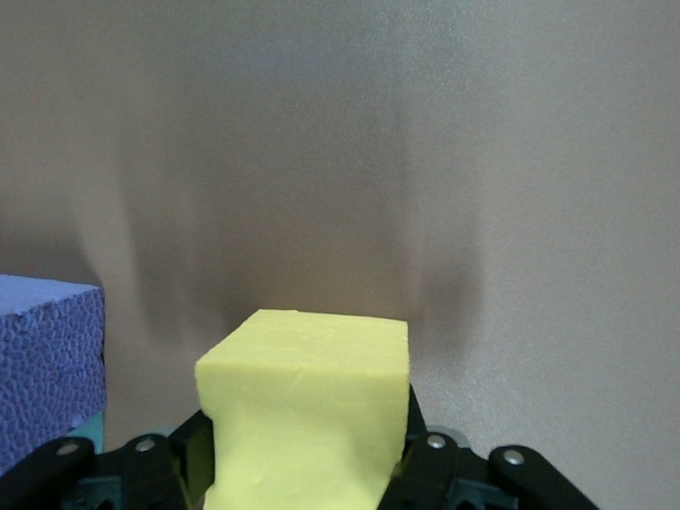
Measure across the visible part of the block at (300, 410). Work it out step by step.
Actual span ≈ 5.8 cm
Edges: (203, 410), (407, 410)
Apparent span = 407 - 203 = 204 px
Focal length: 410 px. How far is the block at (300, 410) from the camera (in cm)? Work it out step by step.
Distance = focal length × actual span / apparent span = 410 × 5.8 / 204 = 11.7 cm
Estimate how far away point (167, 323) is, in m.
0.180
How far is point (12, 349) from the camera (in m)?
0.139
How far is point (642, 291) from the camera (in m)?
0.155
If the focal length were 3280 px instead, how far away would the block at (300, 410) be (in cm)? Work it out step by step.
Distance = focal length × actual span / apparent span = 3280 × 5.8 / 204 = 93.3 cm
